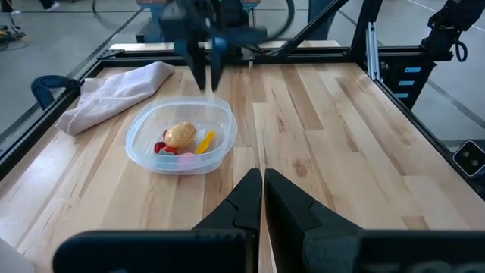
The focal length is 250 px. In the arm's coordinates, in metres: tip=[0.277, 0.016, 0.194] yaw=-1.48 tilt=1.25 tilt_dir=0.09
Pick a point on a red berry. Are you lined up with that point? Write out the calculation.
Red berry: pixel (161, 145)
Where the gripper would land, going straight down: below the image
Error right in the image ~ -0.154 m
Error up in the image ~ 0.248 m
Image right, in the arm's axes = (cos(yaw), sin(yaw)) = (cos(-1.48), sin(-1.48)) = (0.091, -0.996)
Image up, in the arm's axes = (-sin(yaw), cos(yaw)) = (0.996, 0.091)
Move = error right * image right + error up * image up = -0.154 * (0.091, -0.996) + 0.248 * (0.996, 0.091) = (0.233, 0.176) m
Goal = tip + move = (0.277, 0.016) + (0.233, 0.176) = (0.510, 0.192) m
Length of the move = sqrt(0.233**2 + 0.176**2) = 0.292 m
Lined up (within 0.02 m)? 0.292 >= 0.02, so no
